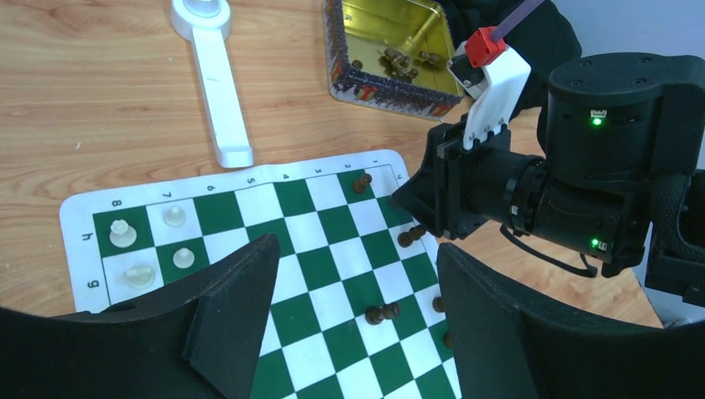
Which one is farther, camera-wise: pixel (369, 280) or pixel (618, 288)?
Pixel (618, 288) is more distant.
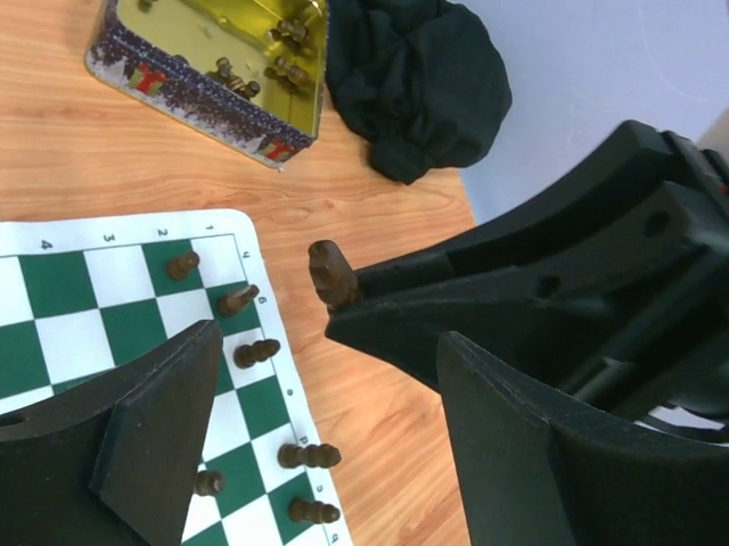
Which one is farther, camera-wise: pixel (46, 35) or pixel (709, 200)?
Pixel (46, 35) is more distant.
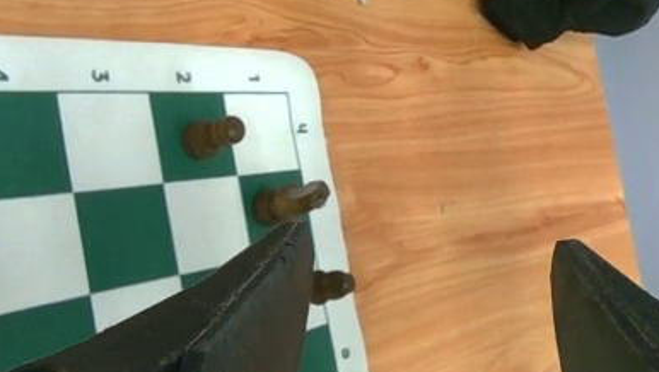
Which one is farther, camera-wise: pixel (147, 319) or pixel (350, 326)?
Pixel (350, 326) is more distant.
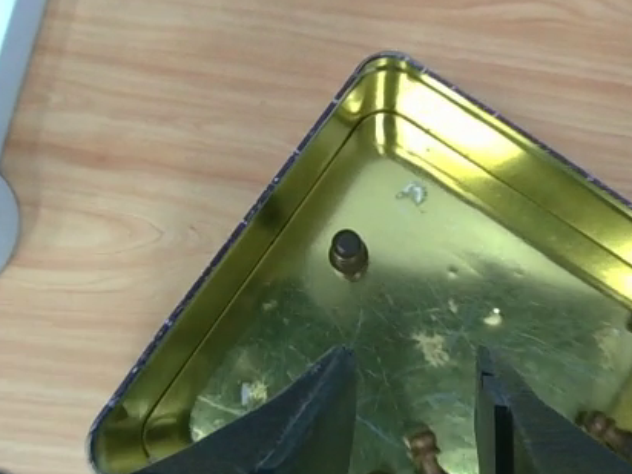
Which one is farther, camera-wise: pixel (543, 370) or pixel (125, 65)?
Pixel (125, 65) is more distant.
